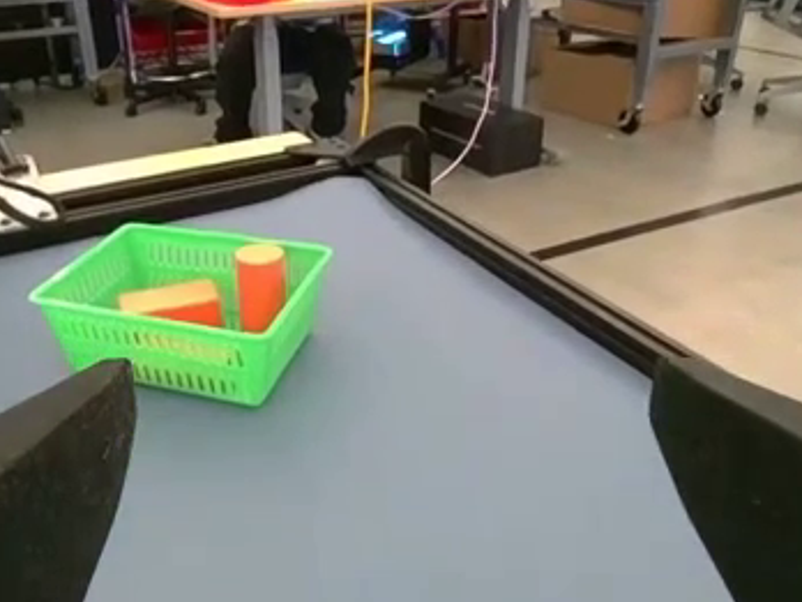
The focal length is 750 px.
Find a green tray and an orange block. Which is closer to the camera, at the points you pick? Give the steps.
Green tray: at (217, 363), depth ~ 40.0 cm
Orange block: at (187, 303), depth ~ 46.0 cm
Compare the depths: 40.0 < 46.0
Closer: green tray
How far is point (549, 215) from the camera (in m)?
2.69
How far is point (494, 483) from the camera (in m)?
0.36
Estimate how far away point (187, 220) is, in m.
0.66
